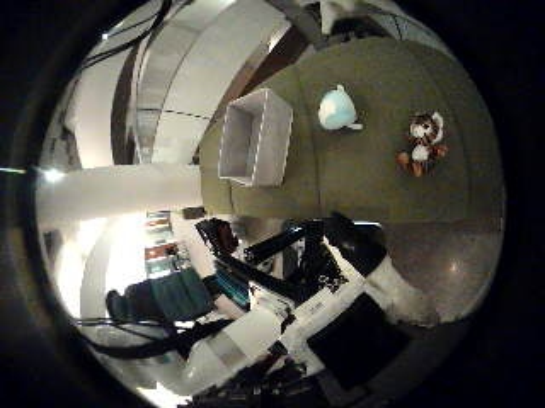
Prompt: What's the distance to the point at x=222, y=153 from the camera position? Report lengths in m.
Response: Close to 0.526m.

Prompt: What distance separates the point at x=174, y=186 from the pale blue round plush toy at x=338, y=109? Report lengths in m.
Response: The distance is about 1.443m.

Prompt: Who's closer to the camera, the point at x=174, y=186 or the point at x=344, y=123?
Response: The point at x=344, y=123, I think.

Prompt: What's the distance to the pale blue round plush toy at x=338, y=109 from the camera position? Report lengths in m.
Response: I'd estimate 0.261m.

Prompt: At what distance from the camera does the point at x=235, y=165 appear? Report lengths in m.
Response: About 0.599m from the camera.

